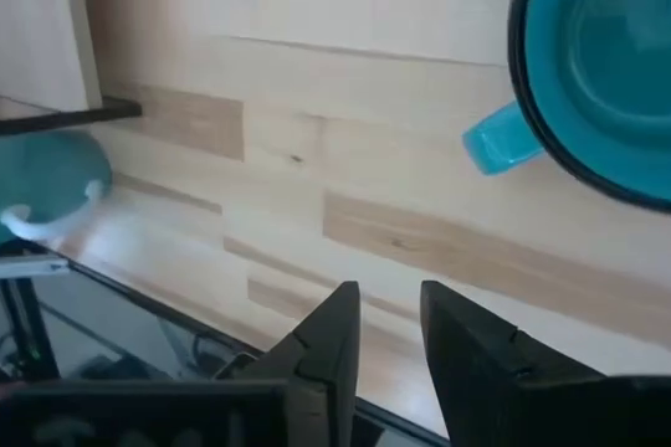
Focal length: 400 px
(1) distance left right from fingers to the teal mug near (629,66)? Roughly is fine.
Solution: right: 116 millimeters
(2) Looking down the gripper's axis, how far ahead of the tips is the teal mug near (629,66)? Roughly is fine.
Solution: 101 millimeters
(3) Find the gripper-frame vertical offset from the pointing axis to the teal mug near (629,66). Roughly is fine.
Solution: up: 60 millimeters
